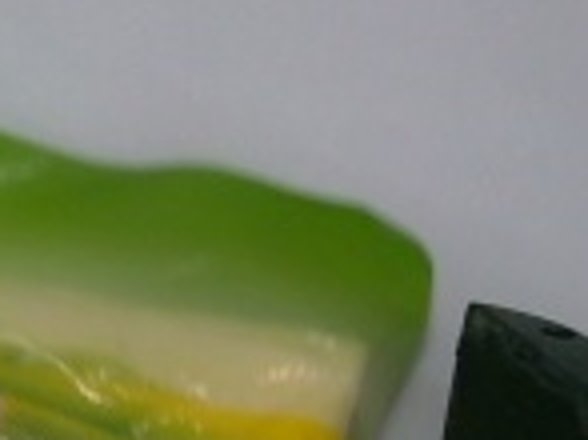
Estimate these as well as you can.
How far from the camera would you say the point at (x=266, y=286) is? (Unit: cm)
13.4
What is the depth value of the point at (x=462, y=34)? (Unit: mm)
186
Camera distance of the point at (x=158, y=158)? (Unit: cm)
16.2
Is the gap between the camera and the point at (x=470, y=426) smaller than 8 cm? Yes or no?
No.
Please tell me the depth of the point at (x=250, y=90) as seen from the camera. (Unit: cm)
17.3
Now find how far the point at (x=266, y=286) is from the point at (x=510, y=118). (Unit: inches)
2.5
